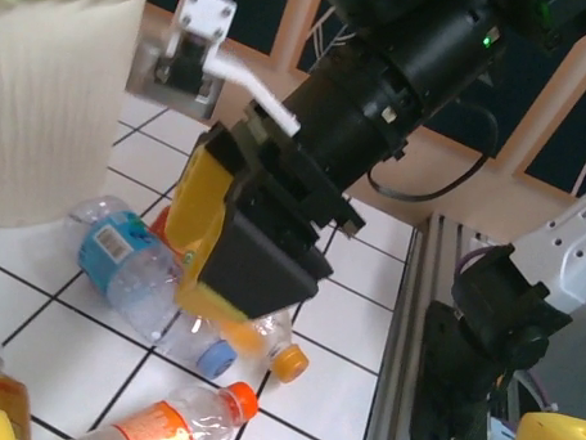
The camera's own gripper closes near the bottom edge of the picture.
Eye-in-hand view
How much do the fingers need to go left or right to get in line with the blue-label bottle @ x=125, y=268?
It's 113 millimetres left.
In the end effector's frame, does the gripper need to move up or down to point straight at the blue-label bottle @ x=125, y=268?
It's down in the gripper's frame.
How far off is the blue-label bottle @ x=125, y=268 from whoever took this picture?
About 425 millimetres from the camera.
